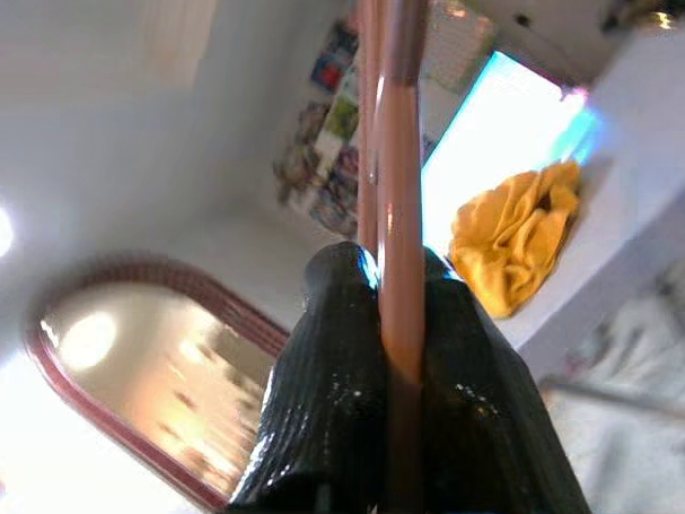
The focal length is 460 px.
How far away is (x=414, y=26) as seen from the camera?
66mm

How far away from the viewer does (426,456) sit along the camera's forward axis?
6.1cm

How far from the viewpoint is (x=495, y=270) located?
0.575 m

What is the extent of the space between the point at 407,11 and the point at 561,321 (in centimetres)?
50.3

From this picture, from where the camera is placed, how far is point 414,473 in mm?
61

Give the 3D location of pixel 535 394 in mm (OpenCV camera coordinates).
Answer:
(25, 18, 59)

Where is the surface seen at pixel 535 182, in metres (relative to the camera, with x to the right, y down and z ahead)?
(0.256, -0.099, 0.599)

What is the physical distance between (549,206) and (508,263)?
0.090 m

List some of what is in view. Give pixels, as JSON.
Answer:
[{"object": "pink hanger", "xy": [402, 212]}]

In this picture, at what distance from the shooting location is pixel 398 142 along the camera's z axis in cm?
6.8

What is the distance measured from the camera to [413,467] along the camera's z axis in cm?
6.1

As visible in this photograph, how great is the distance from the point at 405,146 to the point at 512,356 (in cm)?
3.4

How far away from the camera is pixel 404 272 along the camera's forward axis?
0.212 ft

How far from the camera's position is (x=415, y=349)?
0.062 meters
